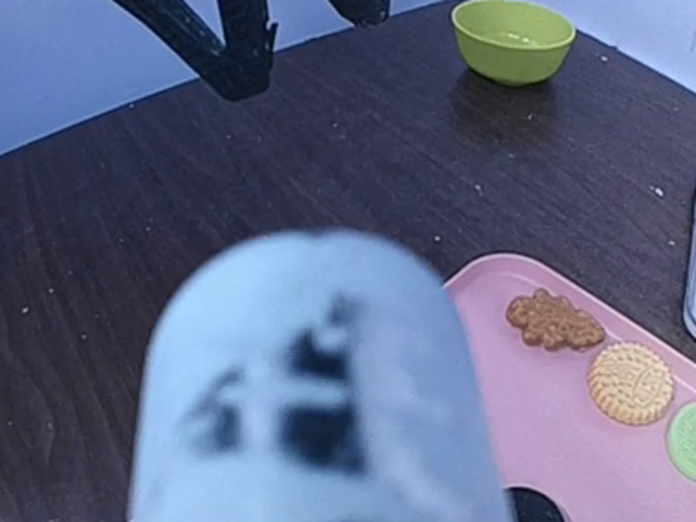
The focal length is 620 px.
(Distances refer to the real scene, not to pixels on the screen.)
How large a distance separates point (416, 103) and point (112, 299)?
297 mm

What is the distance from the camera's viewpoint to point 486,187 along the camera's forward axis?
1.416 feet

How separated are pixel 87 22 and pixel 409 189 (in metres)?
0.34

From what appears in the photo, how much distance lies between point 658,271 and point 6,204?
474mm

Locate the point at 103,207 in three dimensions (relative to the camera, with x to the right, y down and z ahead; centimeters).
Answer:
(-17.7, -3.8, 42.6)

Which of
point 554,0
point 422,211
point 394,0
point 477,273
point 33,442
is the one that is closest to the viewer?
point 33,442

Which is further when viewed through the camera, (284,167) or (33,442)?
(284,167)

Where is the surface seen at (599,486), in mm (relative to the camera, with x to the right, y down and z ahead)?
(122, 108, 271)

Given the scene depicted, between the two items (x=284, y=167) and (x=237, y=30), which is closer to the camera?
(x=237, y=30)

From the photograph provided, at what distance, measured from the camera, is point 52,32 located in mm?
503

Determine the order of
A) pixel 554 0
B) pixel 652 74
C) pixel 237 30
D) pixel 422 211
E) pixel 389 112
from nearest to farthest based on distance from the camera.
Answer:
pixel 237 30 → pixel 422 211 → pixel 389 112 → pixel 652 74 → pixel 554 0

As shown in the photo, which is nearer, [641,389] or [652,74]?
[641,389]

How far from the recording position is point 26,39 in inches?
19.40

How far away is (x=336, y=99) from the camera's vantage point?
52.0 cm

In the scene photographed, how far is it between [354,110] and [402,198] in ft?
0.39

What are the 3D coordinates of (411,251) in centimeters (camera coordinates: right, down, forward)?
(3.9, -0.6, 38.9)

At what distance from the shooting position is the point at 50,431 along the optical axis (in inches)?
11.71

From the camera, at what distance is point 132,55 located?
1.854ft

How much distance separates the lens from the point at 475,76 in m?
0.55

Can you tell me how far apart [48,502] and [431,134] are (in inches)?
14.67

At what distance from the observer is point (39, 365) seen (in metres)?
0.33

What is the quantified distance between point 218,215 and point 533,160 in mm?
237

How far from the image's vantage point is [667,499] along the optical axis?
26.2 centimetres
